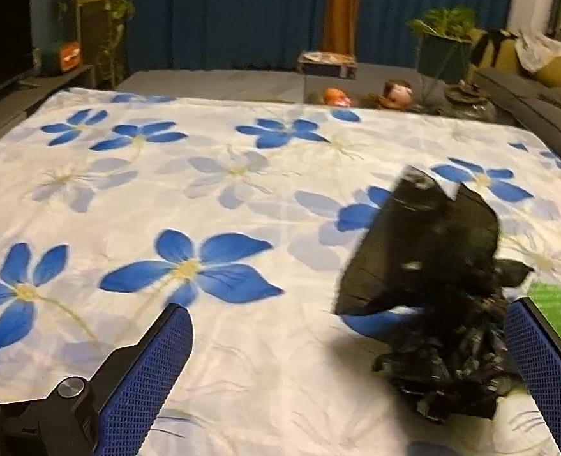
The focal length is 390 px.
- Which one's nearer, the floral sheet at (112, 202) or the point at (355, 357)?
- The point at (355, 357) is nearer.
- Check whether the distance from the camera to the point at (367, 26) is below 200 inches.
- yes
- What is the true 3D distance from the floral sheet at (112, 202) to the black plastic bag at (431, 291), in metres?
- Close to 0.272 metres.
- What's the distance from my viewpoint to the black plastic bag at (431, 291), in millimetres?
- Looks like 185 millimetres.
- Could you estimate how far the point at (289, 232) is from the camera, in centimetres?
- 30.0 centimetres, roughly.
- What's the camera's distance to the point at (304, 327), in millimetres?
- 225 millimetres or so.
